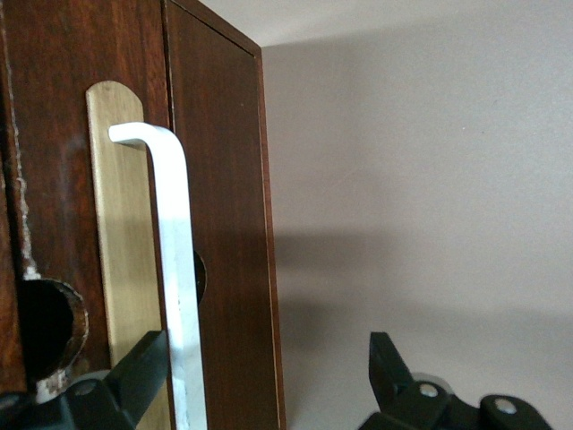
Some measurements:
the handle at pixel (175, 268) depth estimate (cm) ... 14
the drawer at pixel (215, 223) observed depth (cm) ... 23
lens-to-point (455, 169) distance (cm) ... 24
farthest of point (65, 38) and point (269, 322) ... point (269, 322)
